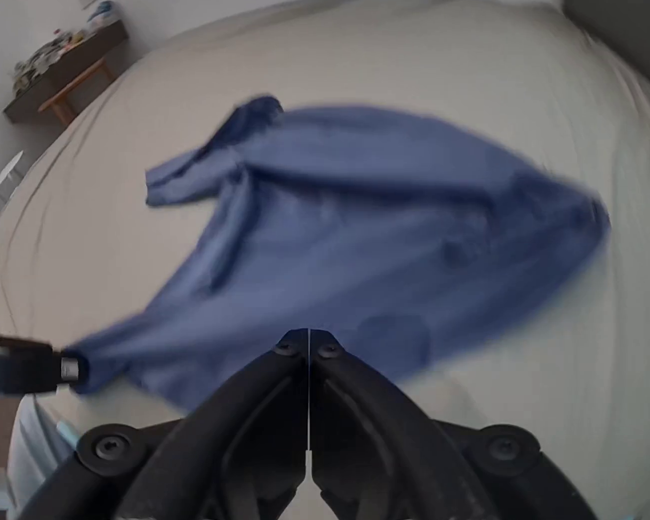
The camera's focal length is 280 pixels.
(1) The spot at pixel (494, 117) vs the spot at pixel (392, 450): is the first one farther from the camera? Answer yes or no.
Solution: Yes.
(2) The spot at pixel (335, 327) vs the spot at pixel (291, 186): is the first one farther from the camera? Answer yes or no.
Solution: No.
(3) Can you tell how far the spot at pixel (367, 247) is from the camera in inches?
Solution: 10.6
